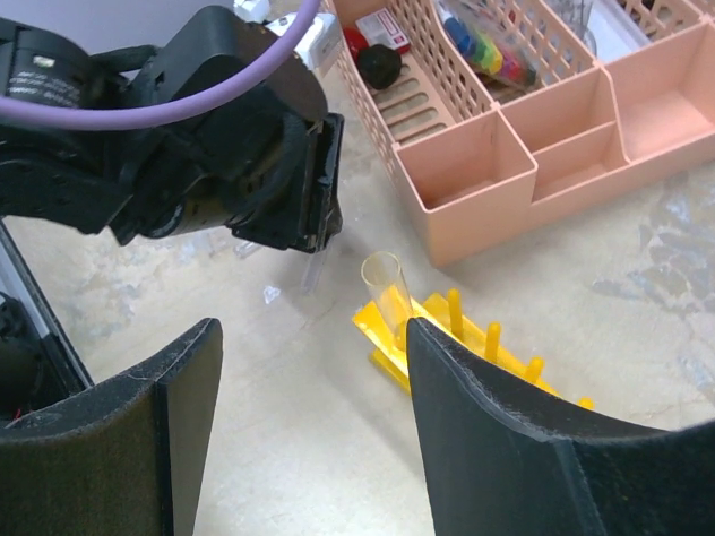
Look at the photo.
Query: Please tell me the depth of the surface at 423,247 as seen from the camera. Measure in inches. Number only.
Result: 16.4
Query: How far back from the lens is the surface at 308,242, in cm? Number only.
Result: 34.5
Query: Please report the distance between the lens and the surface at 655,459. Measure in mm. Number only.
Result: 46
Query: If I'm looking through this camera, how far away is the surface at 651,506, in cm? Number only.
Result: 4.7
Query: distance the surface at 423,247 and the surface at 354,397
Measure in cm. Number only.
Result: 13.6
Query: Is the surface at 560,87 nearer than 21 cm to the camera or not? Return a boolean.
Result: false
